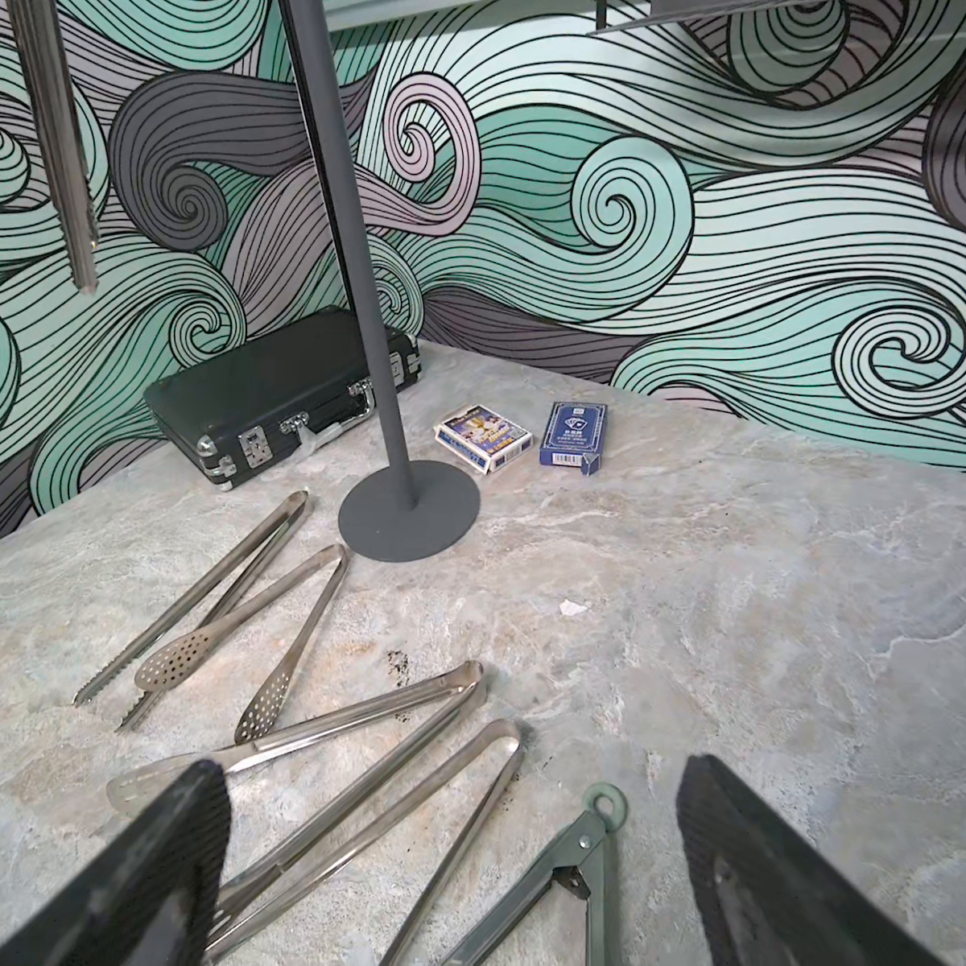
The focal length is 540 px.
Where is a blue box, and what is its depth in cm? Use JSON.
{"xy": [575, 427], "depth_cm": 59.9}
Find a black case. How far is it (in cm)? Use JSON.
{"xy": [232, 407], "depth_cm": 62.6}
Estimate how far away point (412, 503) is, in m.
0.552
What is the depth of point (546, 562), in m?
0.482
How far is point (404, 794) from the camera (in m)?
0.342
